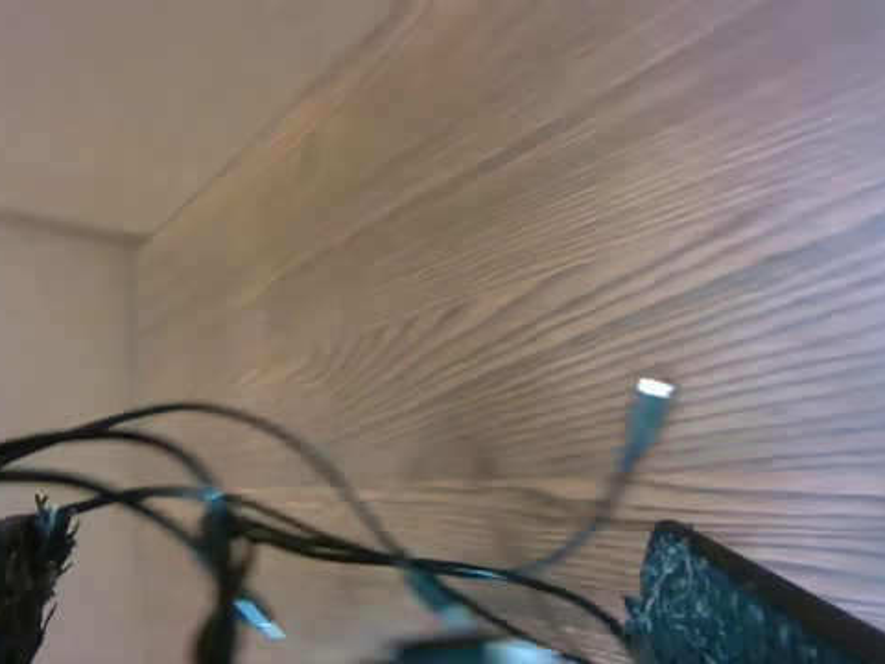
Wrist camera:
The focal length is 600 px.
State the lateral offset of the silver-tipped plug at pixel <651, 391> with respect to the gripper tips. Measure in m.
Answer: right 0.153
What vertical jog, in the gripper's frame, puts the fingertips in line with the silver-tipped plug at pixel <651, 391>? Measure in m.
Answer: down 0.087
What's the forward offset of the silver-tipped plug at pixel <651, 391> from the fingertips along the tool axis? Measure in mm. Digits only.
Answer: 197
